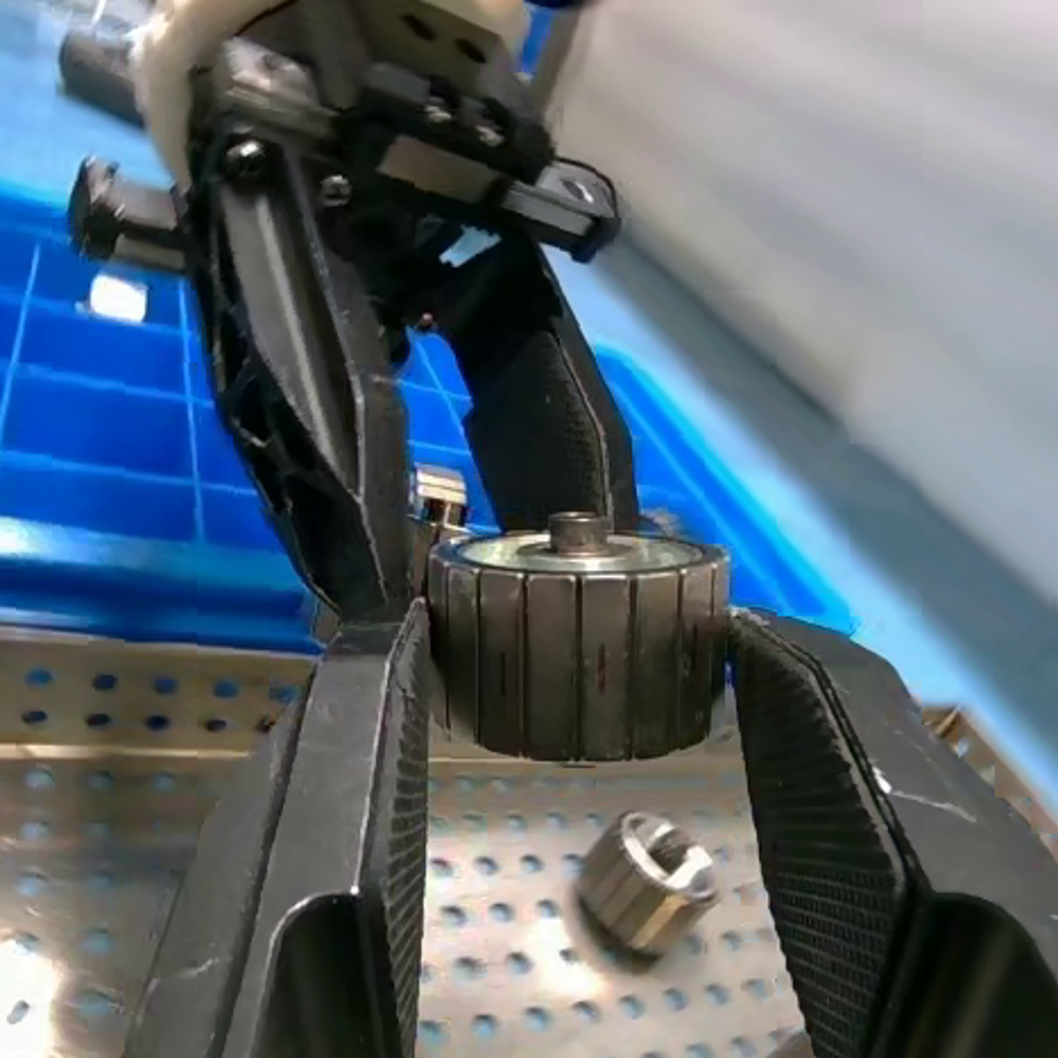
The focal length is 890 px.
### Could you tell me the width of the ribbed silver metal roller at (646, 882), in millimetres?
33 mm.

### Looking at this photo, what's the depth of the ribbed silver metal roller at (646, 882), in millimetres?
235 mm.

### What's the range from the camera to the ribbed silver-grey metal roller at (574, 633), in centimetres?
9.5 cm.

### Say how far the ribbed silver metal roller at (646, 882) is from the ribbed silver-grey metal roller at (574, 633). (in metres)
0.165 m.

